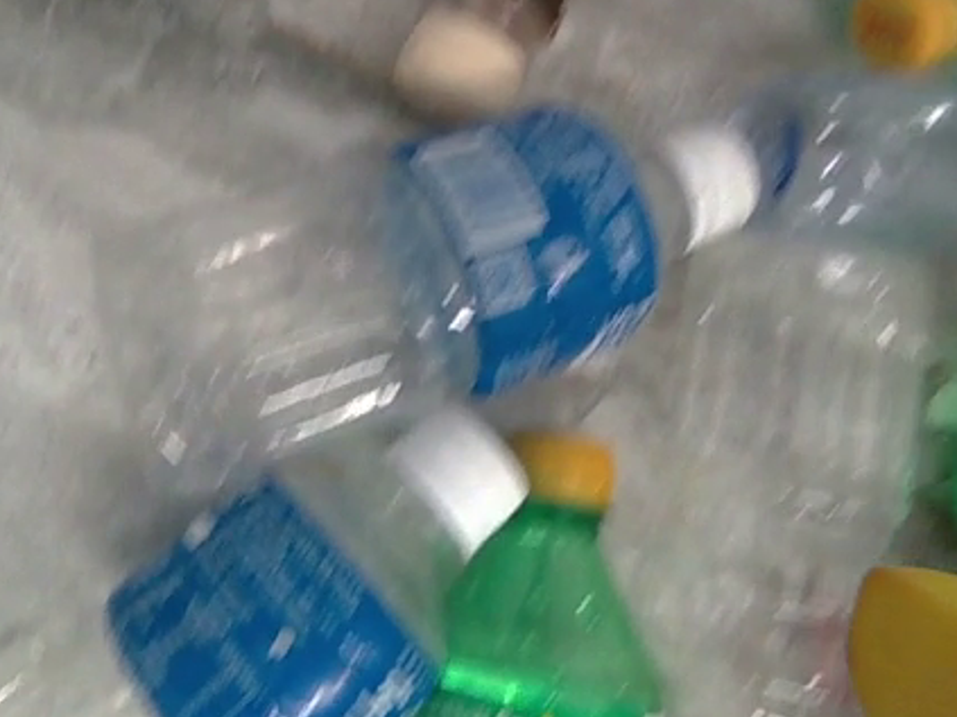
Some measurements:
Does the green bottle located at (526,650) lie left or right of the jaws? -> Right for the green bottle located at (526,650).
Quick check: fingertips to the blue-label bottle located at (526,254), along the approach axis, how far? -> Something like 10.7 cm.
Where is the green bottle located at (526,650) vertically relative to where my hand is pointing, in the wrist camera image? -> Jog 9.2 cm down.
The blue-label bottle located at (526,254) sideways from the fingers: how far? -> 2.7 cm to the right, approximately.
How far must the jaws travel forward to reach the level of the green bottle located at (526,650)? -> Roughly 8.0 cm ahead of the tips.
